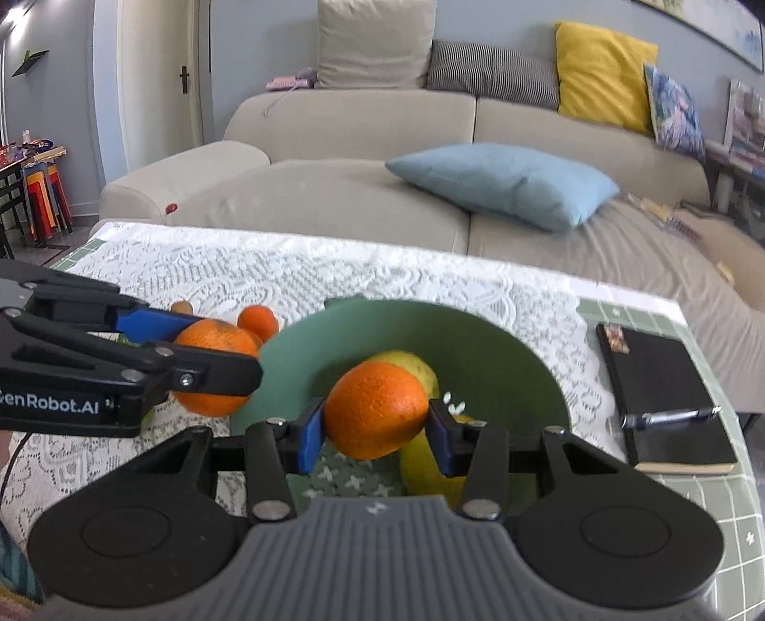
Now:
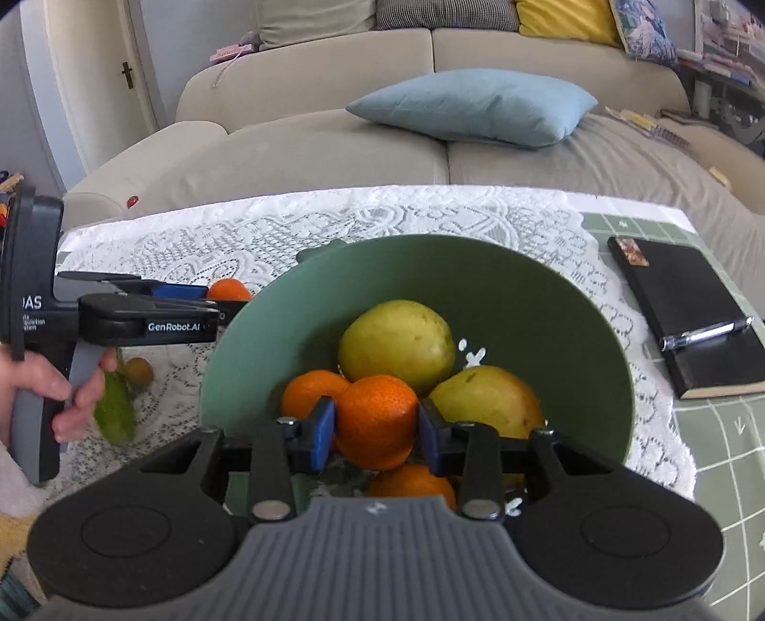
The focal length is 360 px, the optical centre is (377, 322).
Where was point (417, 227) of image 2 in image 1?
[429, 290]
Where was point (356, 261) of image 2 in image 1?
[372, 314]
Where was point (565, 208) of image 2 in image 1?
[565, 291]
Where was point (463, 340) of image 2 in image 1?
[447, 394]
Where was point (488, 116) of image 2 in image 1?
[511, 195]
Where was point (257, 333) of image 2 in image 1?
[283, 357]
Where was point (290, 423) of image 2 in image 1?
on the gripper
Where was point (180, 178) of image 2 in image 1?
[221, 199]
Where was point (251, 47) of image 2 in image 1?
[307, 82]
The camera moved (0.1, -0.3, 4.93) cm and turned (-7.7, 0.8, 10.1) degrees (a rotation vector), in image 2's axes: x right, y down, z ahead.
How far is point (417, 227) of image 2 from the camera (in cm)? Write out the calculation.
In image 1: (429, 290)
Lens distortion: small
Corrected for the turn = (429, 290) rotated by (7.7, -0.8, -10.1) degrees = (414, 232)
Disparity in y = 232 − 227 = 5 px, too small to triangulate
Depth by eye ≈ 38.6 cm
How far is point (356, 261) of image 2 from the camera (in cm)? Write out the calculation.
In image 1: (372, 314)
Lens distortion: small
Corrected for the turn = (372, 314) rotated by (7.7, -0.8, -10.1) degrees = (361, 267)
Disparity in y = 267 − 261 = 6 px, too small to triangulate
Depth by eye ≈ 21.9 cm
